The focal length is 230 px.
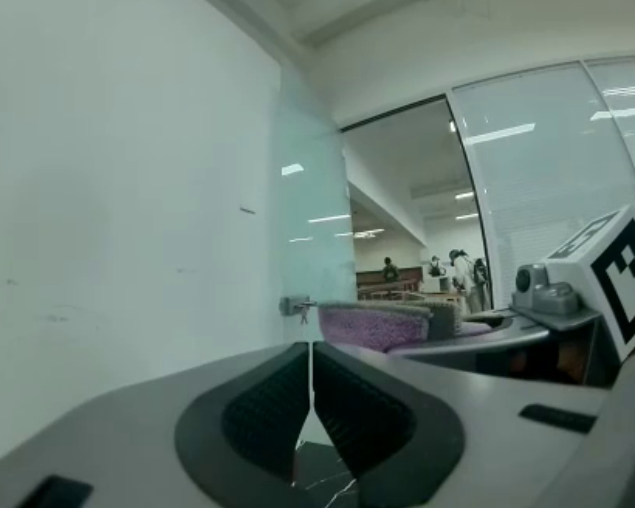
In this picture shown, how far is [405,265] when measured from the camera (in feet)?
9.851

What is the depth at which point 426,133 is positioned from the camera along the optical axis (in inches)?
70.56

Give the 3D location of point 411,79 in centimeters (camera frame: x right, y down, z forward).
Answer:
(76.7, -137.9, 150.6)

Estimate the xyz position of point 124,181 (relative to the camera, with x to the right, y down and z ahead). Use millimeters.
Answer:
(-569, -202, 546)

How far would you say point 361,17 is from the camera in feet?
5.447

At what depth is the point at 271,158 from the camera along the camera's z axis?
3.642 ft

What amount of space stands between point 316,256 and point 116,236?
96.8 centimetres

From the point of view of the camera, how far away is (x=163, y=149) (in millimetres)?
647

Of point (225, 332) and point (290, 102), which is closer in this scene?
point (225, 332)

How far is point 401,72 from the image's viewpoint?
5.073ft

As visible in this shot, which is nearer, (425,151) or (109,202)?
(109,202)

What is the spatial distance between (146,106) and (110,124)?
5.95 inches

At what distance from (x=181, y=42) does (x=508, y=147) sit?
1.866m

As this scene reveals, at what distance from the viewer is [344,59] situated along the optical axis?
183.8 cm

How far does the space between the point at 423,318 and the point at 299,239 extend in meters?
1.085

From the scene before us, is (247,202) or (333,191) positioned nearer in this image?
(247,202)

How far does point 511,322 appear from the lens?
0.138 meters

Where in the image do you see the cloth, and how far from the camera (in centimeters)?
(374,324), 15.8 centimeters
